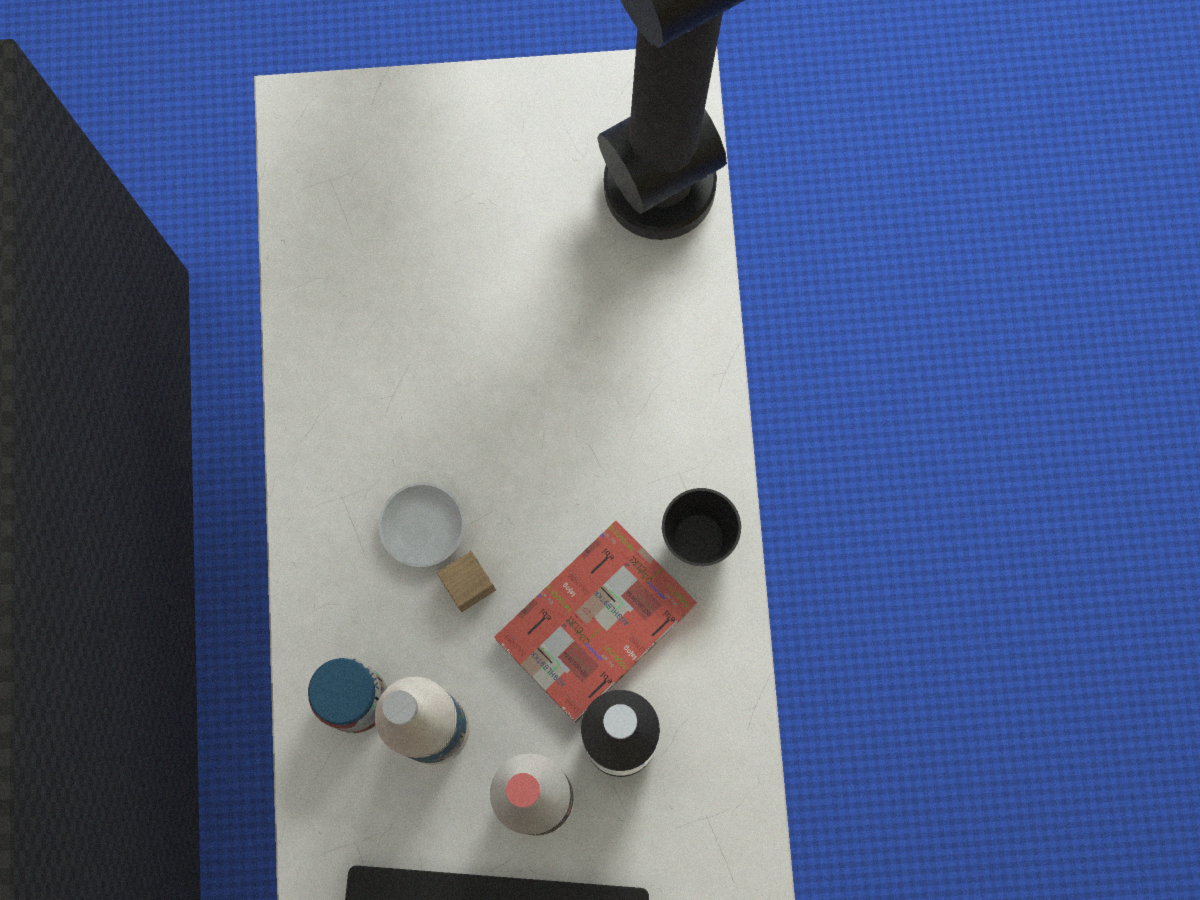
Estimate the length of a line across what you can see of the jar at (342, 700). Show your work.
True span ≈ 7.2 cm
Endpoints: (334, 727), (356, 659)
Apparent span = √((356 - 334)² + (727 - 659)²) = 71 px
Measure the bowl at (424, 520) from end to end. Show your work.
True span ≈ 9.3 cm
Endpoints: (391, 555), (451, 494)
Apparent span = √((451 - 391)² + (555 - 494)²) = 86 px
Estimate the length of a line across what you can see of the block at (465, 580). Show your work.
True span ≈ 4.9 cm
Endpoints: (454, 562), (478, 601)
Apparent span = √((478 - 454)² + (601 - 562)²) = 46 px
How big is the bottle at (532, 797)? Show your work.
True span ≈ 8.2 cm
Endpoints: (501, 766), (561, 826)
Apparent span = √((561 - 501)² + (826 - 766)²) = 85 px
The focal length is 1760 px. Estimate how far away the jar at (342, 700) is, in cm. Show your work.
Distance = focal length × true span / apparent span = 1760 × 7.2 / 71 = 178.5 cm
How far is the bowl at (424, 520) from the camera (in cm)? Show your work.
Distance = focal length × true span / apparent span = 1760 × 9.3 / 86 = 190.3 cm
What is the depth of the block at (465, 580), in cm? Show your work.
Distance = focal length × true span / apparent span = 1760 × 4.9 / 46 = 187.5 cm
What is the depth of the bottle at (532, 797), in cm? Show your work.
Distance = focal length × true span / apparent span = 1760 × 8.2 / 85 = 169.8 cm
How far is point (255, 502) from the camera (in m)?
2.643
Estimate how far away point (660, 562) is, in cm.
191.6
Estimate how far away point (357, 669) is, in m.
1.793
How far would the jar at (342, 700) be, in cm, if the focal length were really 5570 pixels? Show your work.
Distance = focal length × true span / apparent span = 5570 × 7.2 / 71 = 564.8 cm
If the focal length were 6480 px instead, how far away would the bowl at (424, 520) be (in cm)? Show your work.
Distance = focal length × true span / apparent span = 6480 × 9.3 / 86 = 700.7 cm
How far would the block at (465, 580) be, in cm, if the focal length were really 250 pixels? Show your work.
Distance = focal length × true span / apparent span = 250 × 4.9 / 46 = 26.6 cm
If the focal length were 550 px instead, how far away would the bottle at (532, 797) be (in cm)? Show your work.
Distance = focal length × true span / apparent span = 550 × 8.2 / 85 = 53.1 cm
